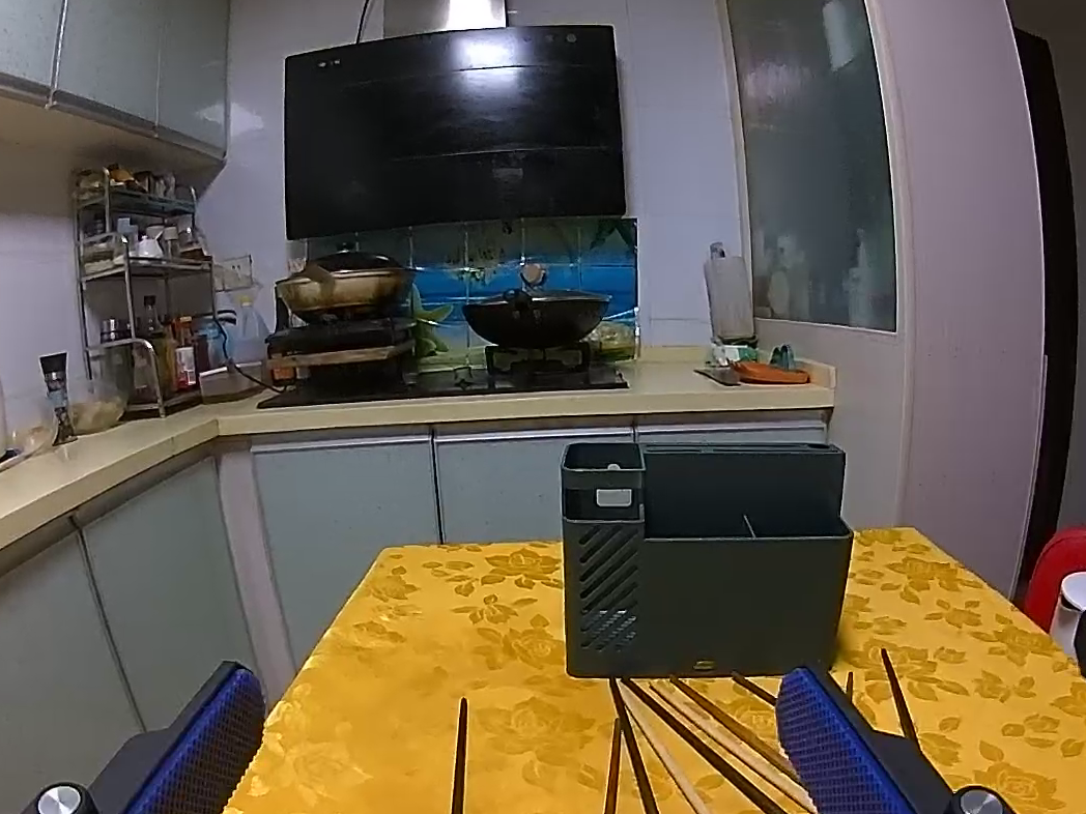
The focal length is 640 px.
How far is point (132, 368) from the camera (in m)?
1.225
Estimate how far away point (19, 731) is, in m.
0.562
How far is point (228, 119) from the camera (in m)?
1.459
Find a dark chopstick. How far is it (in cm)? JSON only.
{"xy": [647, 794], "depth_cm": 33.7}
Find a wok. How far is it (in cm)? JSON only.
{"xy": [519, 318], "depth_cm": 122.2}
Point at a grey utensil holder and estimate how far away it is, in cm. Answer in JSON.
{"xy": [704, 560], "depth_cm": 42.4}
